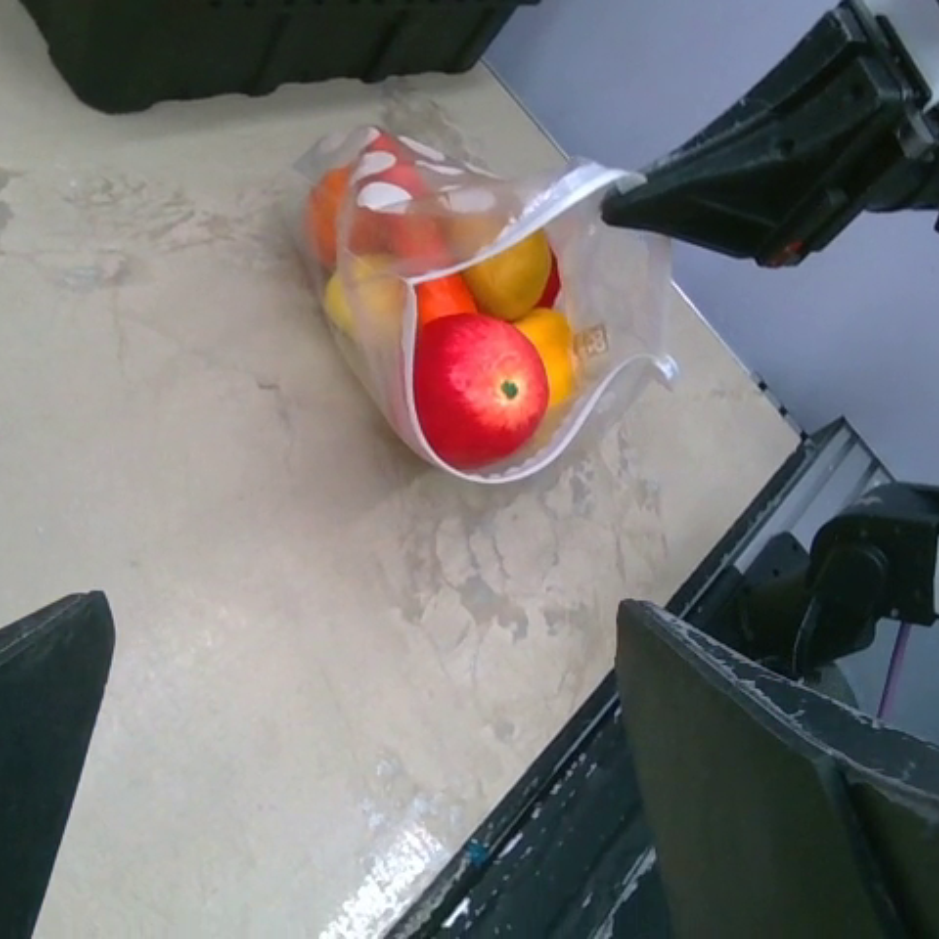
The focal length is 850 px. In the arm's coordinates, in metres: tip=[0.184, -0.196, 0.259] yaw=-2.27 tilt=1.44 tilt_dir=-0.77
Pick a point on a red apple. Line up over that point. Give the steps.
Red apple: at (480, 372)
Spot straight below the gripper: (98, 842)
Gap right in the image ~ 0.117 m
Gap up in the image ~ 0.198 m
Image right, in the arm's axes = (cos(yaw), sin(yaw)) = (cos(-2.27), sin(-2.27)) = (-0.644, -0.765)
Image up, in the arm's axes = (-sin(yaw), cos(yaw)) = (0.765, -0.644)
Move = gap right * image right + gap up * image up = 0.117 * (-0.644, -0.765) + 0.198 * (0.765, -0.644) = (0.076, -0.217) m
New position = tip + move = (0.184, -0.196) + (0.076, -0.217) = (0.260, -0.413) m
Distance to move = sqrt(0.076**2 + (-0.217)**2) = 0.230 m
Lined up already (within 0.02 m)? 0.230 >= 0.02, so no
